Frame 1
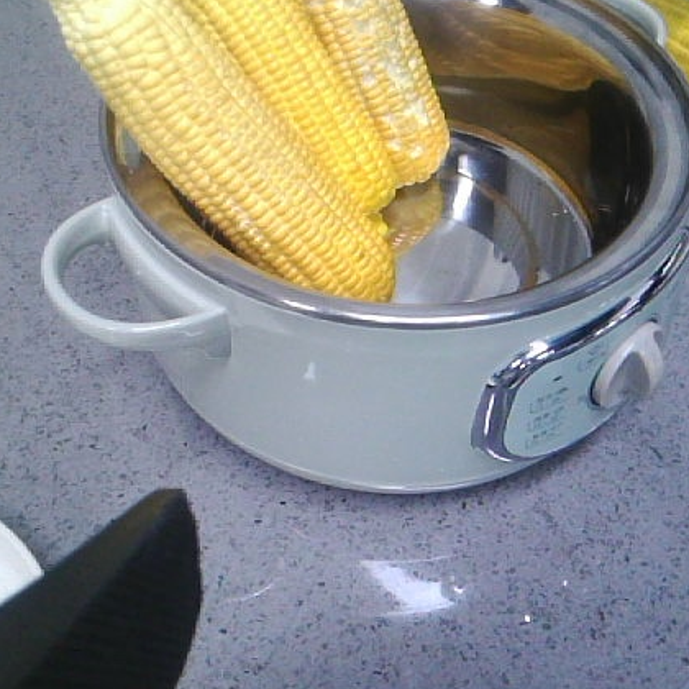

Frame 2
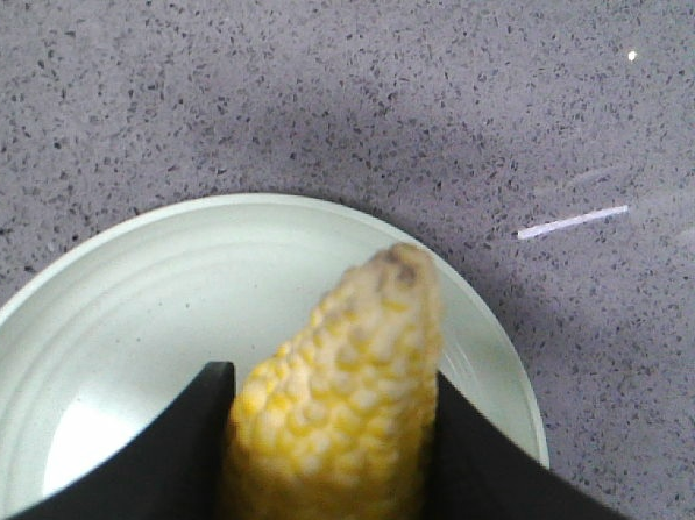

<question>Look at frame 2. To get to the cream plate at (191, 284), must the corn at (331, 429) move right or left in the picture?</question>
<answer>Left</answer>
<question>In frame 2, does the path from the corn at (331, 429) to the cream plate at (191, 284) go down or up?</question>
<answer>Up</answer>
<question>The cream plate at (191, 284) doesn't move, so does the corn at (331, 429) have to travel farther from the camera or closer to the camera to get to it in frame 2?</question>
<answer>Farther</answer>
